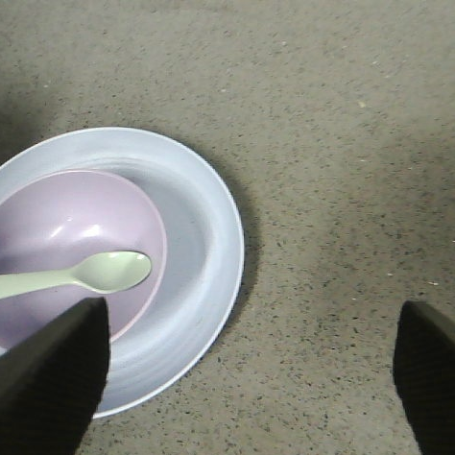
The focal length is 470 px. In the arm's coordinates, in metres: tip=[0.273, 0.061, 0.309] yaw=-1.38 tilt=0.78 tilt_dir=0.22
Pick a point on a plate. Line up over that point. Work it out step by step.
Plate: pixel (183, 322)
Spot straight below the gripper: (258, 390)
Gap right in the picture ≈ -0.054 m
Gap up in the picture ≈ 0.045 m
Picture right, in the arm's axes = (cos(yaw), sin(yaw)) = (cos(-1.38), sin(-1.38)) = (0.190, -0.982)
Picture up, in the arm's axes = (-sin(yaw), cos(yaw)) = (0.982, 0.190)
Move = gap right × picture right + gap up × picture up = -0.054 × (0.190, -0.982) + 0.045 × (0.982, 0.190) = (0.034, 0.062) m
Target = tip + move = (0.273, 0.061) + (0.034, 0.062) = (0.307, 0.123) m
Length of the move = √(0.034² + 0.062²) = 0.071 m
Lined up before moving (within 0.02 m)? 0.071 ≥ 0.02, so no
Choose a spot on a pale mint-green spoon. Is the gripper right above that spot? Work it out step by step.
Pale mint-green spoon: pixel (115, 271)
Spot straight below the gripper: (258, 390)
Gap right in the picture ≈ -0.107 m
Gap up in the picture ≈ 0.082 m
Picture right, in the arm's axes = (cos(yaw), sin(yaw)) = (cos(-1.38), sin(-1.38)) = (0.190, -0.982)
Picture up, in the arm's axes = (-sin(yaw), cos(yaw)) = (0.982, 0.190)
Move = gap right × picture right + gap up × picture up = -0.107 × (0.190, -0.982) + 0.082 × (0.982, 0.190) = (0.060, 0.121) m
Target = tip + move = (0.273, 0.061) + (0.060, 0.121) = (0.333, 0.182) m
Length of the move = √(0.060² + 0.121²) = 0.135 m
Lined up (within 0.02 m)? 0.135 ≥ 0.02, so no
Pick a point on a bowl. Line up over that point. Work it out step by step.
Bowl: pixel (72, 215)
Spot straight below the gripper: (258, 390)
Gap right in the picture ≈ -0.147 m
Gap up in the picture ≈ 0.126 m
Picture right, in the arm's axes = (cos(yaw), sin(yaw)) = (cos(-1.38), sin(-1.38)) = (0.190, -0.982)
Picture up, in the arm's axes = (-sin(yaw), cos(yaw)) = (0.982, 0.190)
Move = gap right × picture right + gap up × picture up = -0.147 × (0.190, -0.982) + 0.126 × (0.982, 0.190) = (0.096, 0.168) m
Target = tip + move = (0.273, 0.061) + (0.096, 0.168) = (0.369, 0.229) m
Length of the move = √(0.096² + 0.168²) = 0.193 m
Lined up before moving (within 0.02 m)? 0.193 ≥ 0.02, so no
